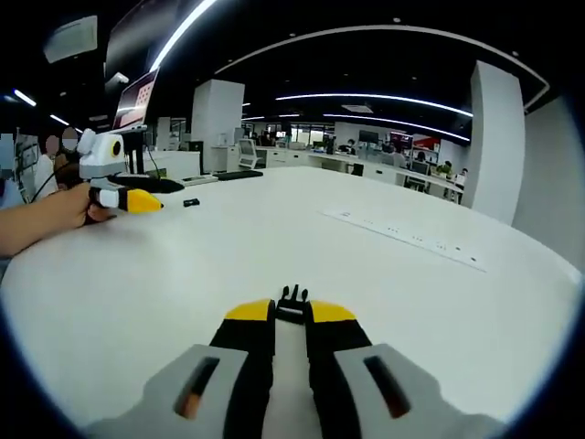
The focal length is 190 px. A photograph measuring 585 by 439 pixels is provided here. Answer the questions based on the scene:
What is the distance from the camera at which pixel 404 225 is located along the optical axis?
0.962 feet

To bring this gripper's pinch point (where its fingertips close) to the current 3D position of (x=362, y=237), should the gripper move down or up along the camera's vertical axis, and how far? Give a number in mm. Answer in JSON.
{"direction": "up", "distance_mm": 30}

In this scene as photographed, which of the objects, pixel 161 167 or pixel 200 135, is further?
pixel 200 135

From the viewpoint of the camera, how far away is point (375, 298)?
0.447 ft

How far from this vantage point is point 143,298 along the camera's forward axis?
4.15 inches

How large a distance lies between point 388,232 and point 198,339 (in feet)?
0.878

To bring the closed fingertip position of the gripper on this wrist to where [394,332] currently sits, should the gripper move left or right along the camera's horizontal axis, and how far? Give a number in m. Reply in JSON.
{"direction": "right", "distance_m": 0.060}

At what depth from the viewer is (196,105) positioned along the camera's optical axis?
393.0 centimetres

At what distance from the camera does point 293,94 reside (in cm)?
457.7

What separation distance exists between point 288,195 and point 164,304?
324 mm

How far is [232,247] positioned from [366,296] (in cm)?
13.9

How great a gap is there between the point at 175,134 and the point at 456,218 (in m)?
6.081

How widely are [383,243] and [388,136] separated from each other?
5.461 m

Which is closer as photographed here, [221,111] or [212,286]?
[212,286]

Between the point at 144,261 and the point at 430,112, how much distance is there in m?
6.042

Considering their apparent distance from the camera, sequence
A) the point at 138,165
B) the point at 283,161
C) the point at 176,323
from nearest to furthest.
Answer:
the point at 176,323, the point at 138,165, the point at 283,161

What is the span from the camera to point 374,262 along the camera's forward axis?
0.187 meters

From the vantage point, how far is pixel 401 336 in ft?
0.321

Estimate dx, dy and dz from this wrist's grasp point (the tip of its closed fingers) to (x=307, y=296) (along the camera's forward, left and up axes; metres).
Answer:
(0.010, -0.001, -0.004)

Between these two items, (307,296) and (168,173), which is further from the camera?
(168,173)

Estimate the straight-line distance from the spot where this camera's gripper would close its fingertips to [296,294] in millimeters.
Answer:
11

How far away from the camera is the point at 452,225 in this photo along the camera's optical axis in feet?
1.043

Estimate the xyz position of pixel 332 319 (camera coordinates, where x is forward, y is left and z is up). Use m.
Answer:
(0.083, -0.020, -0.050)

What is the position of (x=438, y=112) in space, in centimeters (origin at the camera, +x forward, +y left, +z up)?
(343.6, -391.9, 280.9)

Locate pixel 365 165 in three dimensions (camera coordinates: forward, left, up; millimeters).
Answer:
(2155, -889, 630)

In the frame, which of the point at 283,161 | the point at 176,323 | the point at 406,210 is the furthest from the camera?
the point at 283,161

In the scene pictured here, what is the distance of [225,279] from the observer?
0.147 meters
